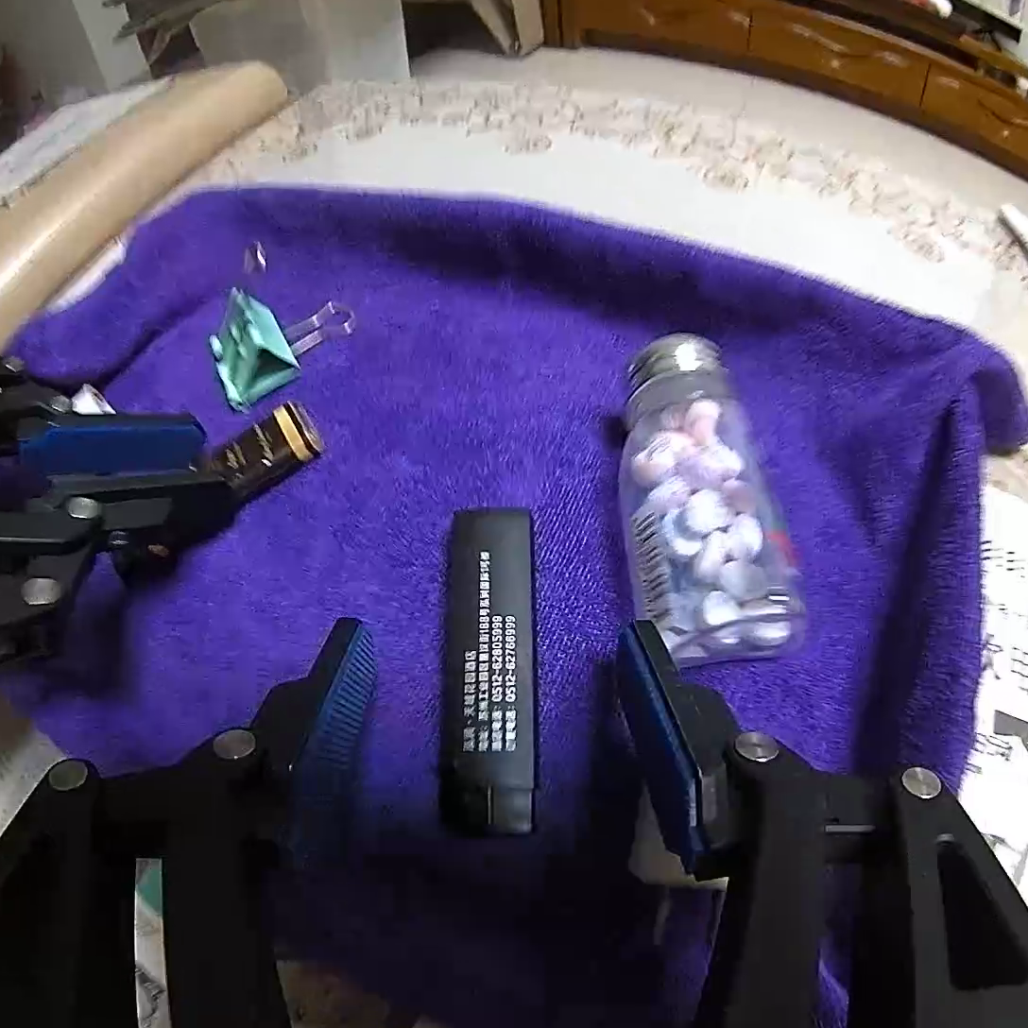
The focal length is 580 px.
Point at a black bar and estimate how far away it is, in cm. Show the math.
Pixel: (492, 655)
Endpoints: (442, 673), (535, 673)
Span in pixels = 535 - 442 = 93 px
True span ~ 2.1 cm
Depth = focal length * true span / span in pixels = 580 * 2.1 / 93 = 13.1 cm
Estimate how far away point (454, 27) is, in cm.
155.2
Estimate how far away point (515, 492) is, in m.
0.163
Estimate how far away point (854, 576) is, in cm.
13.6
